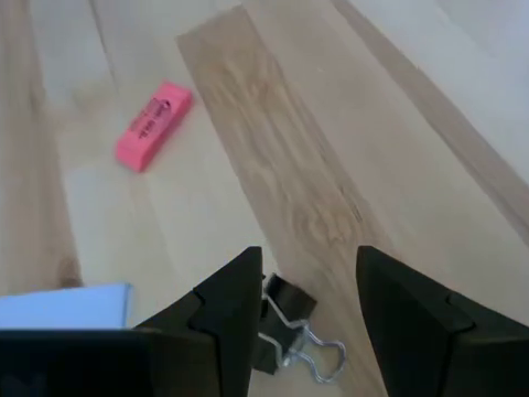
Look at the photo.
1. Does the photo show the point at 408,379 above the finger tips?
no
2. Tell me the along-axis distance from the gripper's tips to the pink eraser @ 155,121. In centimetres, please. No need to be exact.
9 centimetres
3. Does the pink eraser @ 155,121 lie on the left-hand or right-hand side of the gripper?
left
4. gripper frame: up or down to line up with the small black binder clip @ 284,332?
down
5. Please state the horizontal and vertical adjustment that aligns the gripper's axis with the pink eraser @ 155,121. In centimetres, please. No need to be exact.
left 7 centimetres and up 3 centimetres
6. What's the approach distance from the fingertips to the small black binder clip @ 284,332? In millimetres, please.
10 millimetres
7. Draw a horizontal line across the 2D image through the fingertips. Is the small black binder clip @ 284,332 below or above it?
below
